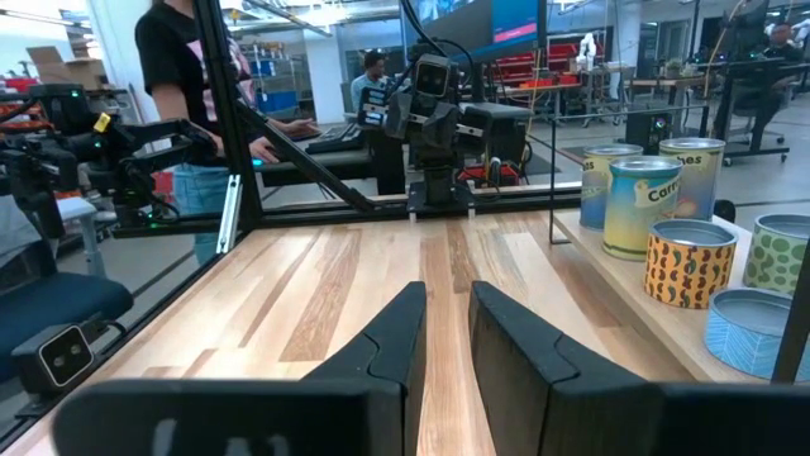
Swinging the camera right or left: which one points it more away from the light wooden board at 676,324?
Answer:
left
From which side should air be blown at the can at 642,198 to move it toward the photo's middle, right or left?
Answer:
right
